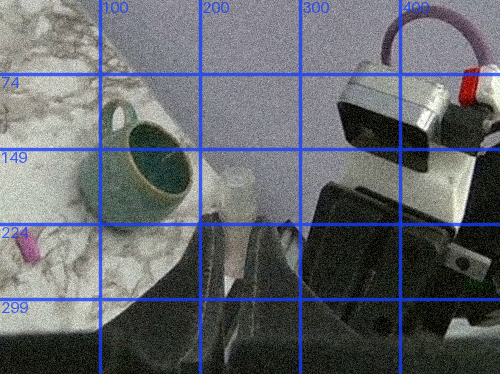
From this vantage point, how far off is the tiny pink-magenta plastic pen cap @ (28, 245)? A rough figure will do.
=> 51 centimetres
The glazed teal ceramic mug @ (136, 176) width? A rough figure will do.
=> 11 centimetres
